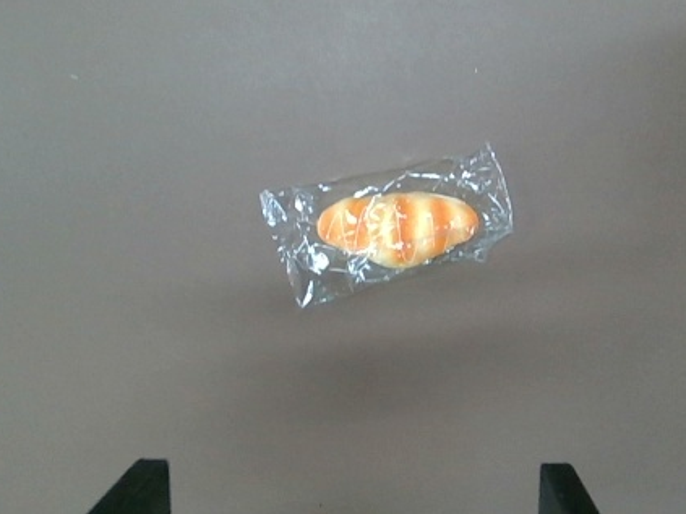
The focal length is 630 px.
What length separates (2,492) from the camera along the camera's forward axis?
1.997 feet

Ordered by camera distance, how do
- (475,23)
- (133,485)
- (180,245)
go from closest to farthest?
(133,485), (475,23), (180,245)

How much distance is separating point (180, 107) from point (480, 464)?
408 millimetres

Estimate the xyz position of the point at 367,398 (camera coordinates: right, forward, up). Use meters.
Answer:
(0.023, 0.564, -0.125)

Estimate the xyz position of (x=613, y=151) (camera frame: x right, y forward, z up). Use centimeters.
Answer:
(22.9, 51.1, 8.9)

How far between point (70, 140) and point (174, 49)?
0.117 meters

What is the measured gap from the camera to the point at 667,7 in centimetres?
48.5

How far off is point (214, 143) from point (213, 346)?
176 millimetres

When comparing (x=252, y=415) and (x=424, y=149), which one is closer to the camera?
(x=424, y=149)

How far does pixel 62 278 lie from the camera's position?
56.5 centimetres

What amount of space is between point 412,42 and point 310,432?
1.147 ft

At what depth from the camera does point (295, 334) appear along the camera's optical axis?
55.8cm

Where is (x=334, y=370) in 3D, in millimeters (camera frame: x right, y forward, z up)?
(-6, 561, -100)

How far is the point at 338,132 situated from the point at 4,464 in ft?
1.407

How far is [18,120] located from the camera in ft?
1.777

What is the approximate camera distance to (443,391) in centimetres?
55.8

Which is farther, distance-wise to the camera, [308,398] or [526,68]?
[308,398]

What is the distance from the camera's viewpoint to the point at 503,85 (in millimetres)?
507

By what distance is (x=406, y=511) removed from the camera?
0.582 m

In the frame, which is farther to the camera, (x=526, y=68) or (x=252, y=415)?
(x=252, y=415)

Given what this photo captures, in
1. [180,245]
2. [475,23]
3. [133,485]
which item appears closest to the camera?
[133,485]

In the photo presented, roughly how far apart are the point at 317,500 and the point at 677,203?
1.366 feet

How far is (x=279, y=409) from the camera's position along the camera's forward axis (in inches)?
22.52
